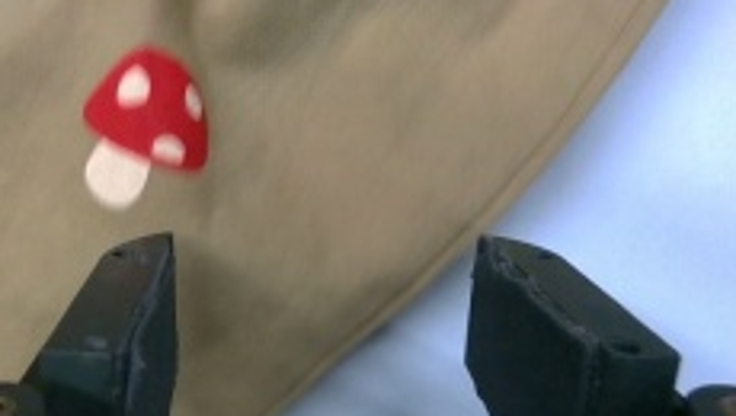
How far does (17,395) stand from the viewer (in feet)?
0.205

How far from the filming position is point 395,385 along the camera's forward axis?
0.123m

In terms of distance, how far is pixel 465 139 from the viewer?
12.1cm

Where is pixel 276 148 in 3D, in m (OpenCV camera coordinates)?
(-0.016, -0.010, 0.117)

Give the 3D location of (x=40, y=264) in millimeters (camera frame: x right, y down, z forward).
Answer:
(-53, 9, 107)

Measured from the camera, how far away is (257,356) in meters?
0.108

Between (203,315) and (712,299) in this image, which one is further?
(712,299)

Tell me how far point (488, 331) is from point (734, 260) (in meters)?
0.068

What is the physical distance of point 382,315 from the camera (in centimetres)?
11.7

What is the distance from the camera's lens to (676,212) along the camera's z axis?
0.463ft

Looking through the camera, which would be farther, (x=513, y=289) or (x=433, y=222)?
(x=433, y=222)

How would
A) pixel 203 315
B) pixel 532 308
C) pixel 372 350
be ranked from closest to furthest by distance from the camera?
pixel 532 308
pixel 203 315
pixel 372 350

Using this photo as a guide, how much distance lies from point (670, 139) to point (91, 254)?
0.368 ft

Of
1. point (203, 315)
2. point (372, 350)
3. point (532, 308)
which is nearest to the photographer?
point (532, 308)

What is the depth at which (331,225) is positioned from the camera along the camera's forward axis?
0.112m

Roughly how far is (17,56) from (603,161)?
0.109m

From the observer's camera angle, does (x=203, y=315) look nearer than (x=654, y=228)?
Yes

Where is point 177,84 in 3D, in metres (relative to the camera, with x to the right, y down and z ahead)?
(-0.032, -0.021, 0.114)

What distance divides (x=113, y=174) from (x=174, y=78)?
1.9 cm

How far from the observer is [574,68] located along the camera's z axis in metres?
0.139

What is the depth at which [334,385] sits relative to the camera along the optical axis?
122mm

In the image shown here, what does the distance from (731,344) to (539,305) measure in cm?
6.9

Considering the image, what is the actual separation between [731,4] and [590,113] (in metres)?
0.042
